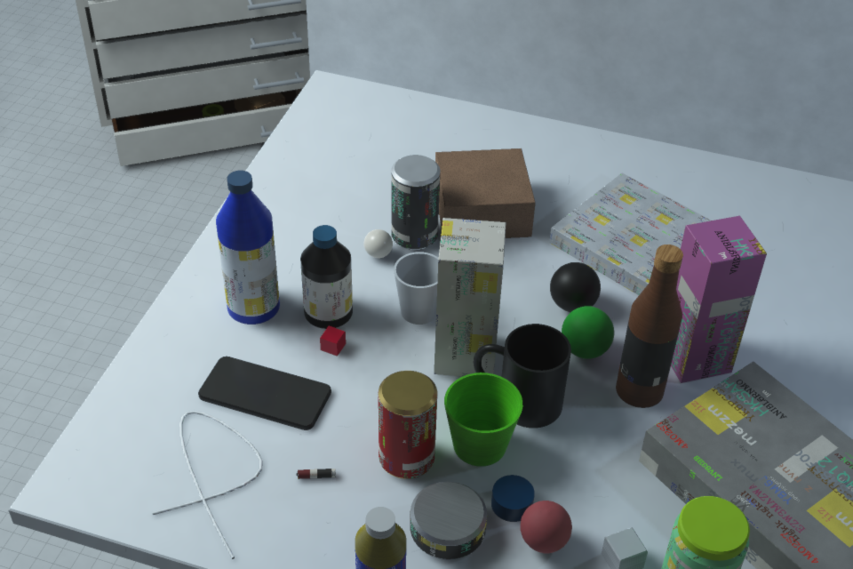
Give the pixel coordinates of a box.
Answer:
(623, 230)

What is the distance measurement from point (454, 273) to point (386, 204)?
1.268ft

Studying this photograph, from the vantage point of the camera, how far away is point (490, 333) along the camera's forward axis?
1.461 metres

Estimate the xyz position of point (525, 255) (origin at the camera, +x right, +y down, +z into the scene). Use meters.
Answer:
(0.138, -0.040, 1.684)

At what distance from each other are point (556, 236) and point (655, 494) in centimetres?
43.2

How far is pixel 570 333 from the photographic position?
4.955 ft

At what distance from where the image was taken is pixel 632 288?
5.355ft

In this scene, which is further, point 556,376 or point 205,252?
point 205,252

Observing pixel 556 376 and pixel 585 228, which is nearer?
pixel 556 376

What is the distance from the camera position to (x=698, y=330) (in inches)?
57.24

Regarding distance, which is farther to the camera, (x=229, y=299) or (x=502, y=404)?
(x=229, y=299)

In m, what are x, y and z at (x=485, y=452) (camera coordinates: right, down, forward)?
(0.068, 0.194, 1.393)

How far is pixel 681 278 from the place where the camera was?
4.789 ft

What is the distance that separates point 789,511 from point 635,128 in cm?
75.1

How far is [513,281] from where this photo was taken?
164.6cm

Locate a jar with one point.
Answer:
(708, 536)

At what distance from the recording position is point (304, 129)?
6.175 ft

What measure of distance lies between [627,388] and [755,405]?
153 millimetres

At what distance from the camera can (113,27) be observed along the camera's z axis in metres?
2.580
